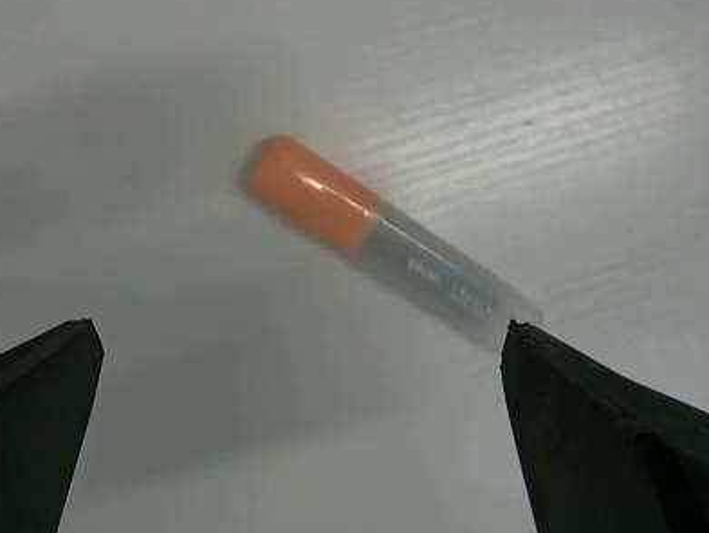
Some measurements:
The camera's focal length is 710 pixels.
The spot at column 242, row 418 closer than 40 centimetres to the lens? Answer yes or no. yes
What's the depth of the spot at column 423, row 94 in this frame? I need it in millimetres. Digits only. 254
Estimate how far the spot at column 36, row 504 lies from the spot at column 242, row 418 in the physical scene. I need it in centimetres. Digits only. 15.0
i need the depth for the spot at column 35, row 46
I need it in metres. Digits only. 0.241
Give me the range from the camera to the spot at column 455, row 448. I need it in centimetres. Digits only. 27.5
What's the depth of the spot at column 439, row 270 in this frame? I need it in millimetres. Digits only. 263
